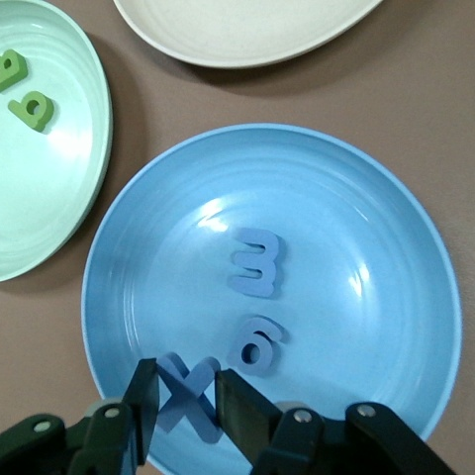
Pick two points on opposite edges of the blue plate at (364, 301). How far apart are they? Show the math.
Actual size ~ 19.2 cm
Edge pixels: (92, 247), (458, 295)
Apparent size = sqrt((458 - 92)**2 + (295 - 247)**2) = 369 px
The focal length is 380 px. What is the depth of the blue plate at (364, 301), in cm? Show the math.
Distance = focal length * actual size / apparent size = 380 * 19.2 / 369 = 19.8 cm
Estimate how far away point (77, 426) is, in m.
0.117
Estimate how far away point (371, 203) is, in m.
0.195
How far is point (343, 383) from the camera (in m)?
0.200
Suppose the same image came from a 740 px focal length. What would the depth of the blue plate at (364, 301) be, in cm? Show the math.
Distance = focal length * actual size / apparent size = 740 * 19.2 / 369 = 38.5 cm
